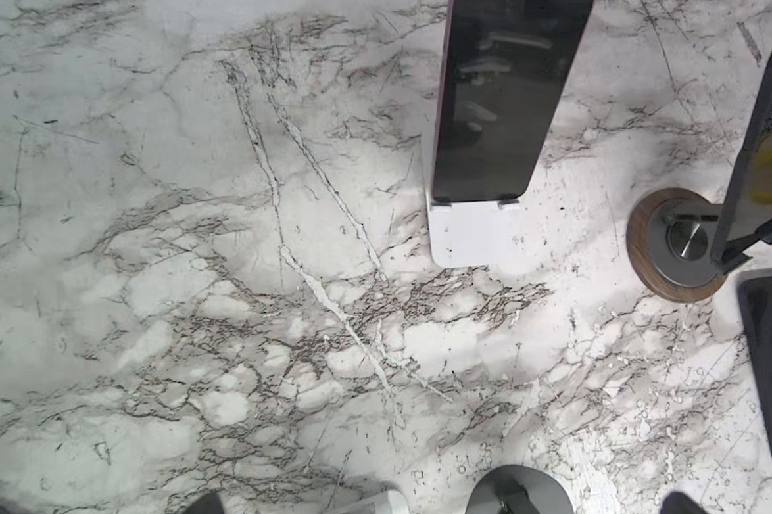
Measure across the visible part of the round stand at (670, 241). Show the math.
True size: about 9.1 cm
Edges: (657, 190), (686, 301)
Apparent size = sqrt((686 - 657)^2 + (301 - 190)^2) = 115 px
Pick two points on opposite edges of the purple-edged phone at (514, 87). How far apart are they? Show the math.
True size: about 6.9 cm
Edges: (443, 80), (561, 92)
Apparent size = sqrt((561 - 443)^2 + (92 - 80)^2) = 119 px
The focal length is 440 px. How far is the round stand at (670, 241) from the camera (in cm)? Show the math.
Distance = focal length * true size / apparent size = 440 * 9.1 / 115 = 34.8 cm
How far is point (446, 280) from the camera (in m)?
0.349
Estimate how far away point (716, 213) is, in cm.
35.8
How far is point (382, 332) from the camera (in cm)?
33.6
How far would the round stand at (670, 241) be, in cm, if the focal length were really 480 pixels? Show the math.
Distance = focal length * true size / apparent size = 480 * 9.1 / 115 = 38.0 cm
